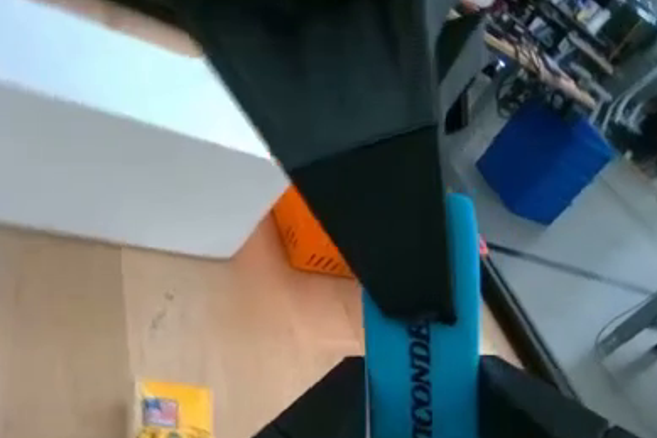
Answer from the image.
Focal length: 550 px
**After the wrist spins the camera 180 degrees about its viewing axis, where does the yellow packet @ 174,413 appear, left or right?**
right

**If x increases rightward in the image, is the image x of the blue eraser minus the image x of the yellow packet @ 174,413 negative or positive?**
positive

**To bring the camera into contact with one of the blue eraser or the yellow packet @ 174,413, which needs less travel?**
the blue eraser

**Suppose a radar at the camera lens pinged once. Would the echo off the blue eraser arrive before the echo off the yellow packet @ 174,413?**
yes

